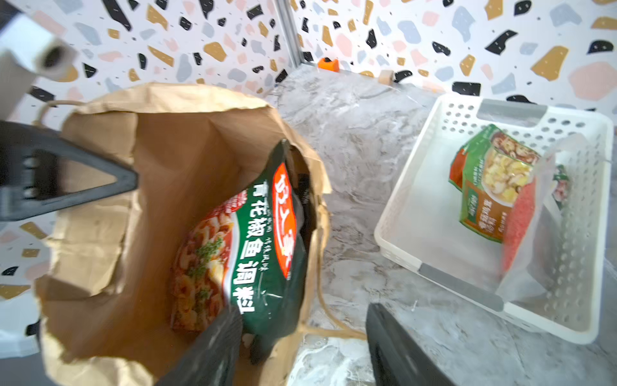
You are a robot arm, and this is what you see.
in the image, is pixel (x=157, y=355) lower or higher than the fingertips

In the image, pixel (x=157, y=355) appears lower than the fingertips.

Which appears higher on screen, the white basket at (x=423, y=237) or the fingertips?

The white basket at (x=423, y=237) is higher in the image.

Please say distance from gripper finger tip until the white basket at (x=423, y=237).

321 mm from the fingertips.

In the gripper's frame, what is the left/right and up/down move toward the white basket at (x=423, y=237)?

You'd move 191 mm to the right and 131 mm down.

